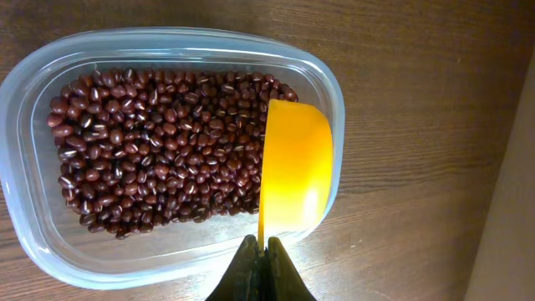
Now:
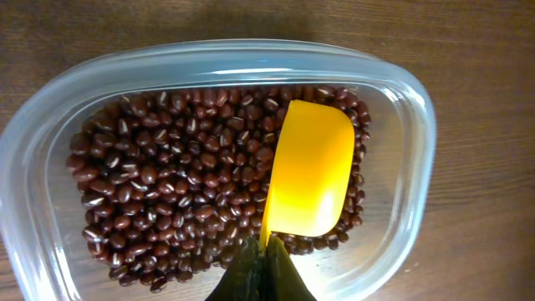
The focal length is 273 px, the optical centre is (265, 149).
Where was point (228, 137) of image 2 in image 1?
[185, 110]
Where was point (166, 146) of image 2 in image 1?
[132, 116]
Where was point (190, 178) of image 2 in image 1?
[152, 141]
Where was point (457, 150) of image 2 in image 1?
[389, 138]
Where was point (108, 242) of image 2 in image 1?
[79, 191]
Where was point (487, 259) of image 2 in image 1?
[423, 237]
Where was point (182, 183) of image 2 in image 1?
[145, 146]
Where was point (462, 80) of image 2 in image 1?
[388, 79]
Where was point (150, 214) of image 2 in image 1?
[117, 170]
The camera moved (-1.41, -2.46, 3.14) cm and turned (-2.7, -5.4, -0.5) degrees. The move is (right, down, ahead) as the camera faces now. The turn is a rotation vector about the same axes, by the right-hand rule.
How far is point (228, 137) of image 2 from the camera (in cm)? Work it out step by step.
In image 1: (185, 110)
Lens distortion: small
With the camera's turn undone = (185, 110) rotated by (2.7, 5.4, 0.5) degrees = (212, 97)
Disparity in y = 97 - 137 = -40 px
Pixels from centre = 97 - 149 = -52 px
Depth = (focal length × move down - pixels from centre × move ahead) / disparity = (273 × (-2.46) - (-52) × 3.14) / (-40) = (-671.58 - (-163.28)) / (-40) = -508.3 / (-40) = 12.7 cm
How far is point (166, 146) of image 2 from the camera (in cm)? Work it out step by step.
In image 1: (132, 116)
Lens distortion: small
With the camera's turn undone = (132, 116) rotated by (2.7, 5.4, 0.5) degrees = (162, 103)
Disparity in y = 103 - 146 = -43 px
Pixels from centre = 103 - 149 = -46 px
Depth = (focal length × move down - pixels from centre × move ahead) / disparity = (273 × (-2.46) - (-46) × 3.14) / (-43) = (-671.58 - (-144.44)) / (-43) = -527.14 / (-43) = 12.3 cm
